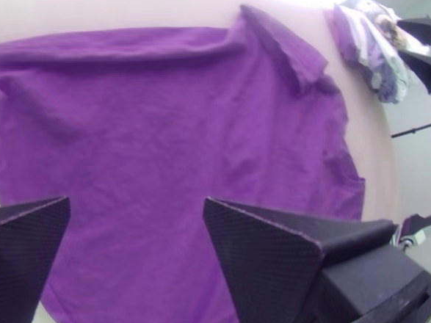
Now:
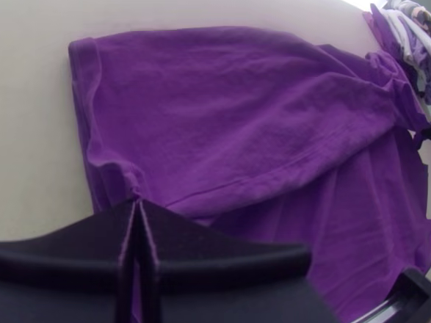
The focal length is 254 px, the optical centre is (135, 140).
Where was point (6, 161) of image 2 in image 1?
out of view
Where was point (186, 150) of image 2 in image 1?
[123, 181]
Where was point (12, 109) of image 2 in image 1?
out of view
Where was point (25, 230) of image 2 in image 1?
hidden
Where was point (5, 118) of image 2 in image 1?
out of view
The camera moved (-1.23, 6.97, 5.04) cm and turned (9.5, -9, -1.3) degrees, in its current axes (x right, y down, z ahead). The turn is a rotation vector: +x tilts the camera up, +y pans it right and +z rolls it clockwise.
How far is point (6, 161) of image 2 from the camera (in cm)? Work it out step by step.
Same point in image 1: out of view, so can't triangulate
Depth by eye ≈ 15.8 cm
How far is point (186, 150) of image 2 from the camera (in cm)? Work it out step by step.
Same point in image 1: (123, 181)
Lens distortion: small
Corrected for the turn = (123, 181) rotated by (-9.5, 9, 1.3) degrees = (162, 226)
Disparity in y = 226 − 150 = 76 px
Pixels from centre = 226 − 140 = 86 px
Depth = (focal length × move down − pixels from centre × move ahead) / disparity = (254 × 6.97 − 86 × 5.04) / 76 = (1770.38 − 433.44) / 76 = 1336.94 / 76 = 17.6 cm
